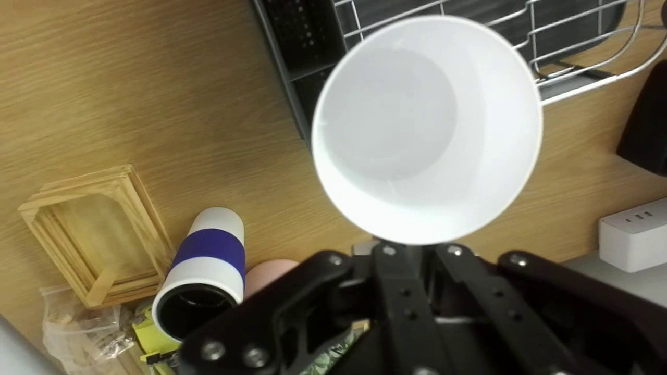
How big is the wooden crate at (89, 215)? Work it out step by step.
True span ≈ 17.4 cm
Edge pixels: (71, 178), (132, 300)
Apparent span = √((132 - 71)² + (300 - 178)²) = 136 px
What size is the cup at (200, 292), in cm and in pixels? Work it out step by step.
True span ≈ 16.6 cm
Edge pixels: (178, 340), (238, 216)
Apparent span = √((238 - 178)² + (340 - 216)²) = 138 px
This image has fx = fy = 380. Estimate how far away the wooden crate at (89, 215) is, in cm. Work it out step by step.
Distance = focal length · true span / apparent span = 380 · 17.4 / 136 = 48.6 cm
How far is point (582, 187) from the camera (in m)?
0.59
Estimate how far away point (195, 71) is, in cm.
43.3
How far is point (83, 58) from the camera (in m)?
0.41
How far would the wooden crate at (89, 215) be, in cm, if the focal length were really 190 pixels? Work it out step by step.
Distance = focal length · true span / apparent span = 190 · 17.4 / 136 = 24.3 cm
